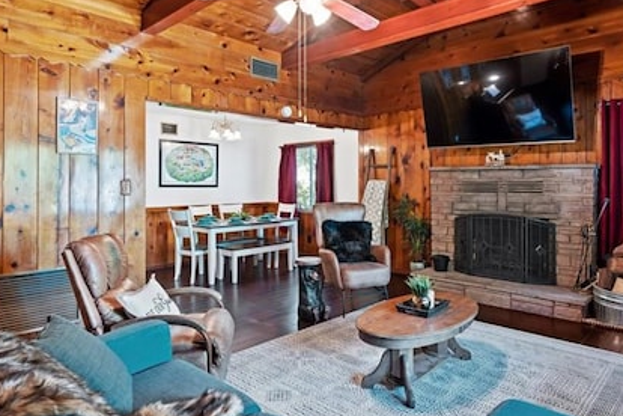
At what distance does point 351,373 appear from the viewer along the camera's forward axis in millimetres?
3038

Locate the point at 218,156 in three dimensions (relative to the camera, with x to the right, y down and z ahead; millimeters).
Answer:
(-1720, -989, 8071)

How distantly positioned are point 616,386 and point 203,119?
6836 mm

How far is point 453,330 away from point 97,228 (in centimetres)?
313

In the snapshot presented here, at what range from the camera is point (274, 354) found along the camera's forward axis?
3.36 metres

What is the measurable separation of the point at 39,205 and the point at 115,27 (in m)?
1.71

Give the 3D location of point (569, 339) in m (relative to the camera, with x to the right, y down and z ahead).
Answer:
(2.12, 1.07, 3.62)

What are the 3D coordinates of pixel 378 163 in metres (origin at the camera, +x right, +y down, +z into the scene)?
(1.01, -0.68, 6.45)

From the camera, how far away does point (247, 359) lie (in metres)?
3.28

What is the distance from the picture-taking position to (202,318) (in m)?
2.61

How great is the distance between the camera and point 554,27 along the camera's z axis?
15.1 feet

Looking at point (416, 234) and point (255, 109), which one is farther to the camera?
point (416, 234)

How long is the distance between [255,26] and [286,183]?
4127mm

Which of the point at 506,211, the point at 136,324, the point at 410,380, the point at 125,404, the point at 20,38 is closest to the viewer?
the point at 125,404

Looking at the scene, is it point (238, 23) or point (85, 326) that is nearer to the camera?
point (85, 326)

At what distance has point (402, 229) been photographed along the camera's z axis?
20.4ft

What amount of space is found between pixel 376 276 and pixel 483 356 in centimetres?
130

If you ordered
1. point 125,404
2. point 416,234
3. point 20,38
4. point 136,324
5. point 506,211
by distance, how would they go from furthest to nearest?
point 416,234
point 506,211
point 20,38
point 136,324
point 125,404

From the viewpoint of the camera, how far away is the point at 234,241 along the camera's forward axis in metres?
6.19

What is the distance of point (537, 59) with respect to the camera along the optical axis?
14.0 feet

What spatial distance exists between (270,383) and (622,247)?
355 cm

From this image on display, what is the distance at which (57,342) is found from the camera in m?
1.60

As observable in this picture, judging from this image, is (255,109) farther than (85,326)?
Yes
